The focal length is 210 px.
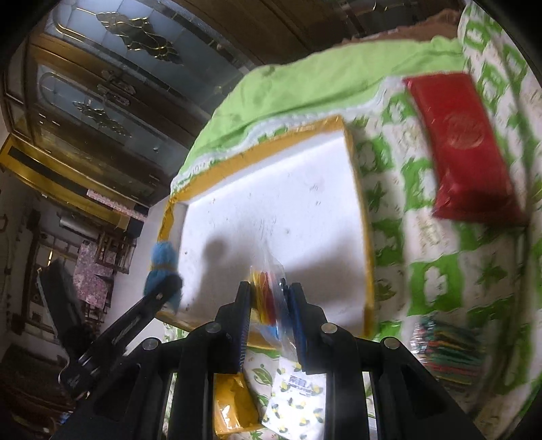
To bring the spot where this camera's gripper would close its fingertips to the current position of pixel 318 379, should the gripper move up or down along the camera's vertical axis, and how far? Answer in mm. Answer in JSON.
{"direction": "down", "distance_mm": 65}

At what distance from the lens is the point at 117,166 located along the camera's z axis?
1593 mm

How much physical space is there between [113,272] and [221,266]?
11.765 feet

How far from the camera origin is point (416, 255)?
122 millimetres

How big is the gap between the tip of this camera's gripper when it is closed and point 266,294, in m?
0.015

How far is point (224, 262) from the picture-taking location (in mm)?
244

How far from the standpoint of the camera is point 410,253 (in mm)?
126

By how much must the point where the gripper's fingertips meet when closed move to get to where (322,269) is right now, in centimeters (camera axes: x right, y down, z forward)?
(4.4, -0.7, 3.6)

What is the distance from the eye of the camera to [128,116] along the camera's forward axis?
988mm

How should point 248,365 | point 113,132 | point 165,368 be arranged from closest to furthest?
1. point 165,368
2. point 248,365
3. point 113,132

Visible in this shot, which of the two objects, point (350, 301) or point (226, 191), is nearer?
point (350, 301)

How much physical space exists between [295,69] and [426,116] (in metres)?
0.213

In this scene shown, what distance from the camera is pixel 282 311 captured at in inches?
4.20

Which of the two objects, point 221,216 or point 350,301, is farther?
point 221,216

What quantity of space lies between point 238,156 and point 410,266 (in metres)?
0.207

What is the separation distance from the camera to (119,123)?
1043 millimetres

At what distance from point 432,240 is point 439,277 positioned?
2.8 cm

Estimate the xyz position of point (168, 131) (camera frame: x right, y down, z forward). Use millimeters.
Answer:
(-660, -677, 1151)

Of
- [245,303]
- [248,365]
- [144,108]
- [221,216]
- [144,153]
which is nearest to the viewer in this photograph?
[245,303]

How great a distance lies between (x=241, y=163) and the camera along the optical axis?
240 mm

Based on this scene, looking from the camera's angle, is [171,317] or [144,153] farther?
[144,153]

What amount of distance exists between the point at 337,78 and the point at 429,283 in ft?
0.794

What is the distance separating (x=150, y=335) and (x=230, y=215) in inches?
68.38

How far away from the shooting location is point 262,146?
211 millimetres

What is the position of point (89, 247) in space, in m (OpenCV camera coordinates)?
(-2.875, 0.231, 2.443)

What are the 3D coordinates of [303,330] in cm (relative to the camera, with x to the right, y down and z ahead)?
(1.4, 3.8, 7.4)

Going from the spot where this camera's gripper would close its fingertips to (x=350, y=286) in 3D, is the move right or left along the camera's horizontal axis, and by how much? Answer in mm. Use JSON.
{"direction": "right", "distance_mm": 62}
